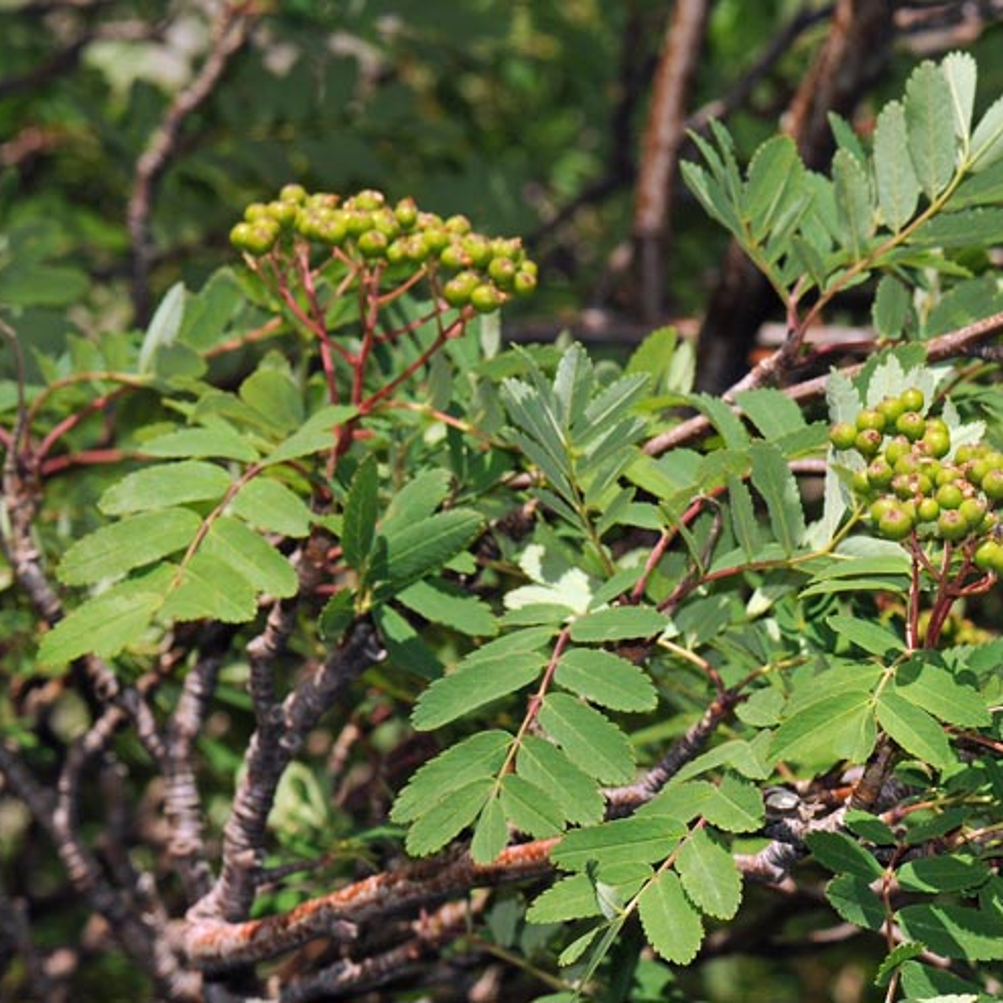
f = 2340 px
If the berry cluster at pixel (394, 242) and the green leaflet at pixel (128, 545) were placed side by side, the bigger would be the berry cluster.
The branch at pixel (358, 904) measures 11 mm across.
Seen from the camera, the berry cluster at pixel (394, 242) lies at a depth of 630 mm.
